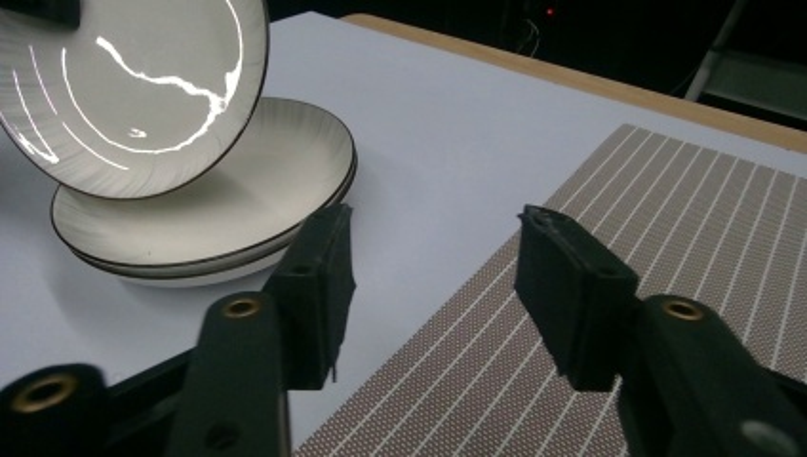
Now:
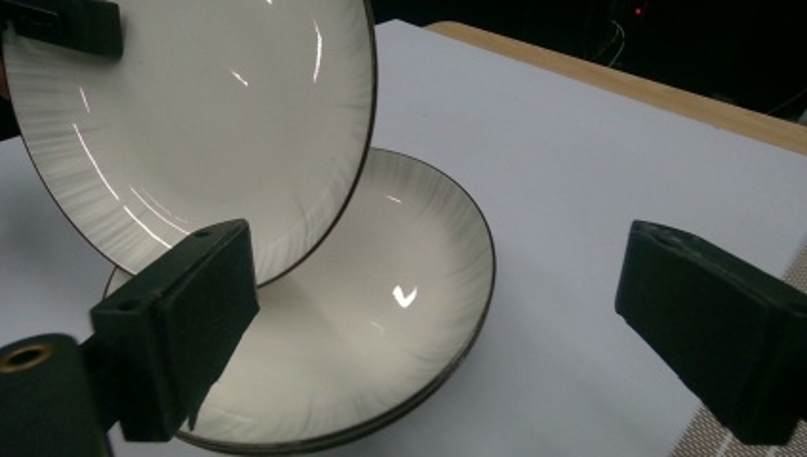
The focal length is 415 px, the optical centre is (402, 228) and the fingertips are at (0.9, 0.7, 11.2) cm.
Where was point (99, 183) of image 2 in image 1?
[56, 122]
